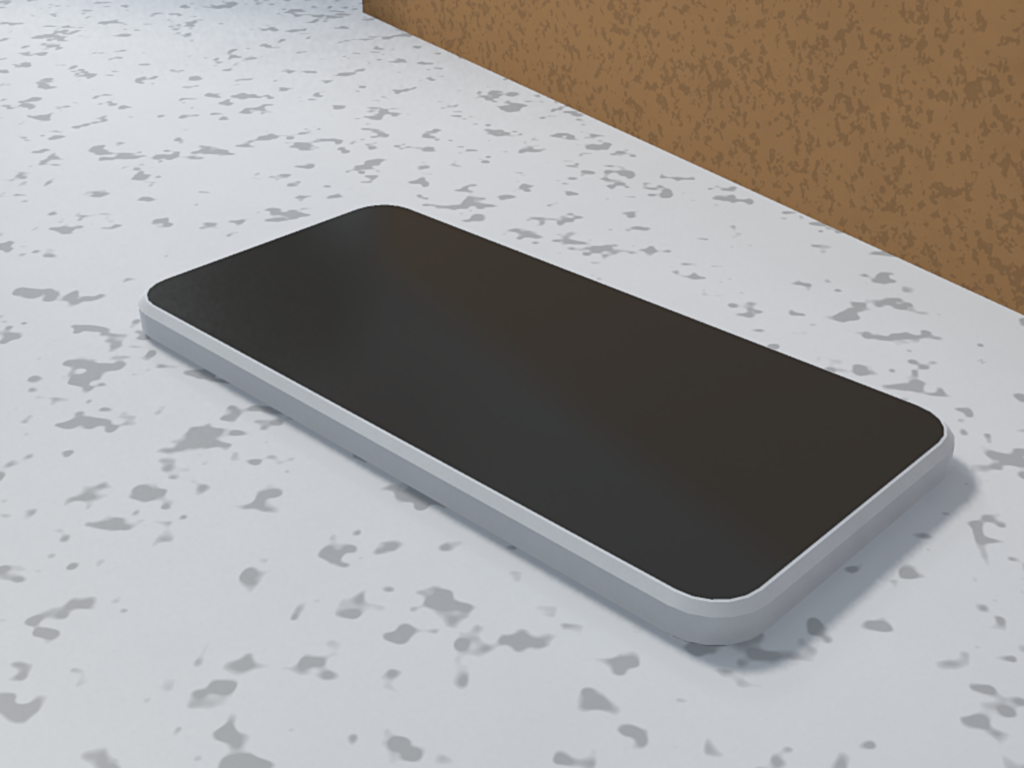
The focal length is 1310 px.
From the camera, the point at (456,306) is more distant than the phone at (563,413) by 0.036 m.
The point at (549,101) sits deeper in the scene than the point at (837,434), by 0.182 m.
The segment joining the phone at (563,413) and the point at (381,449) has a length of 0.032 m.
The z-distance from the camera to the point at (381,449) is 0.220 m.
The point at (349,313) is at a depth of 0.259 m.
The depth of the point at (844,318) is 0.275 m.
From the viewpoint of this photo, the point at (1007,504) is 0.216 m away.
